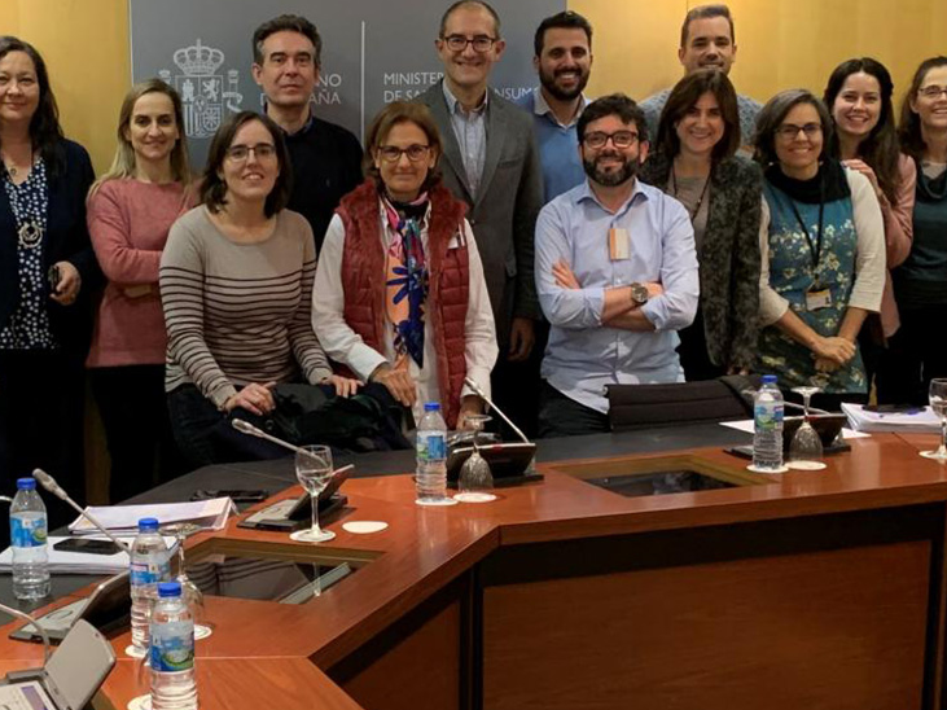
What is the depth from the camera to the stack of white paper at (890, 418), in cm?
347.9
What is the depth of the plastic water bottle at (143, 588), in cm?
200.4
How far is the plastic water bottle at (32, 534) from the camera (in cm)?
241.2
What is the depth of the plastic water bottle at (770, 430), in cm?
303.9
